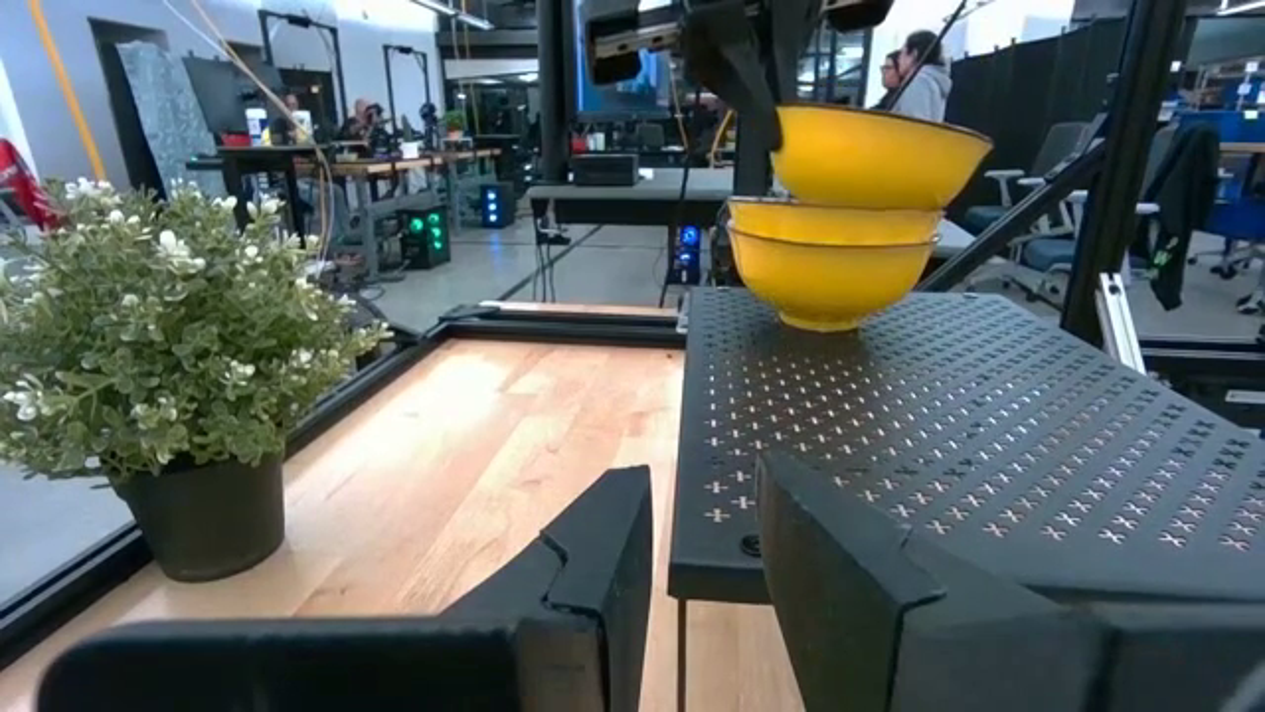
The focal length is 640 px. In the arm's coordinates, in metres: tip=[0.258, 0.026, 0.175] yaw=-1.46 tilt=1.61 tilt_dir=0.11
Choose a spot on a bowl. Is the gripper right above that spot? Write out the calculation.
Bowl: at (858, 159)
Where the gripper would land: below the picture
Gap right in the picture ≈ 0.101 m
Gap up in the picture ≈ 0.241 m
Picture right, in the arm's axes = (cos(yaw), sin(yaw)) = (cos(-1.46), sin(-1.46)) = (0.111, -0.994)
Picture up, in the arm's axes = (-sin(yaw), cos(yaw)) = (0.994, 0.111)
Move = gap right · picture right + gap up · picture up = 0.101 · (0.111, -0.994) + 0.241 · (0.994, 0.111) = (0.251, -0.074) m
Goal = tip + move = (0.258, 0.026) + (0.251, -0.074) = (0.509, -0.048) m
Length of the move = √(0.251² + (-0.074)²) = 0.262 m
Lined up (within 0.02 m)? 0.262 ≥ 0.02, so no
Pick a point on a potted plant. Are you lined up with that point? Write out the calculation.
Potted plant: at (178, 345)
Where the gripper would land: below the picture
Gap right in the picture ≈ -0.220 m
Gap up in the picture ≈ 0.177 m
Picture right, in the arm's axes = (cos(yaw), sin(yaw)) = (cos(-1.46), sin(-1.46)) = (0.111, -0.994)
Picture up, in the arm's axes = (-sin(yaw), cos(yaw)) = (0.994, 0.111)
Move = gap right · picture right + gap up · picture up = -0.220 · (0.111, -0.994) + 0.177 · (0.994, 0.111) = (0.152, 0.238) m
Goal = tip + move = (0.258, 0.026) + (0.152, 0.238) = (0.410, 0.264) m
Length of the move = √(0.152² + 0.238²) = 0.282 m
Lined up (within 0.02 m)? 0.282 ≥ 0.02, so no
